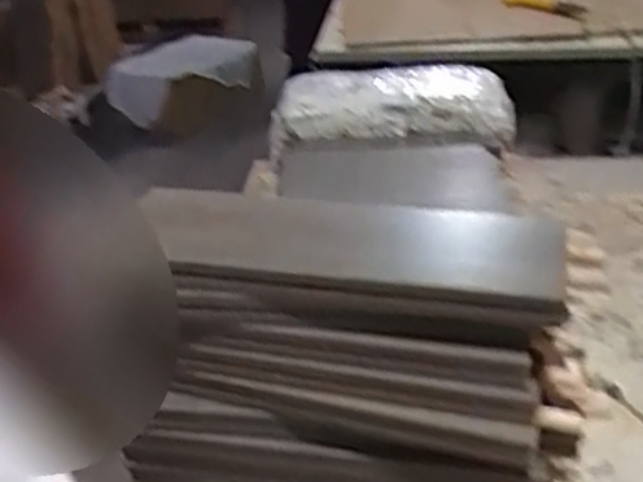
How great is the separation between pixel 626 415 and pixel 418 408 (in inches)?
11.11

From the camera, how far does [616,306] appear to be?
2.283ft

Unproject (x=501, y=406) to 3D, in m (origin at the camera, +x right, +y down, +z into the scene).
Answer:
(0.075, 0.069, 0.351)

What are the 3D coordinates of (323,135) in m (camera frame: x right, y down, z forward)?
(0.002, -0.114, 0.901)

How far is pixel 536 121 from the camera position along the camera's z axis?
2.062 meters

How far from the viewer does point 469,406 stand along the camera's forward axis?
1.163 feet

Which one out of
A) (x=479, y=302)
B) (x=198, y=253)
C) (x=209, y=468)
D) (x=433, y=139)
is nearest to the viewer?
(x=479, y=302)

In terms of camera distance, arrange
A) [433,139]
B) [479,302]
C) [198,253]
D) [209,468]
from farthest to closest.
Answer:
[433,139] → [209,468] → [198,253] → [479,302]

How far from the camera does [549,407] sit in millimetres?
364

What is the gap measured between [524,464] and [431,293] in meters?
0.085

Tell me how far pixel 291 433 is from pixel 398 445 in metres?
0.051

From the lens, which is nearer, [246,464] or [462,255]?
[462,255]

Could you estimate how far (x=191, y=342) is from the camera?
0.388 metres

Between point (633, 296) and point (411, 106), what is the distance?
0.314m

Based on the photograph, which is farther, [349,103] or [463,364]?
[349,103]

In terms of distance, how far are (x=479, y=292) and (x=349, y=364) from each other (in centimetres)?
6.9

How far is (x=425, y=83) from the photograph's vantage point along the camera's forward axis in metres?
0.946

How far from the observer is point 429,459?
0.375m

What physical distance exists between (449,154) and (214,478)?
0.516m

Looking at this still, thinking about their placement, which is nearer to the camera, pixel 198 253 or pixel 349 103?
pixel 198 253

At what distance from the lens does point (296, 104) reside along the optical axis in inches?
36.24

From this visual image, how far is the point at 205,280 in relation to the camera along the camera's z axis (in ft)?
1.205

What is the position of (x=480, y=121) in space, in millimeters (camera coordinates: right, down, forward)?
(165, -125, 876)
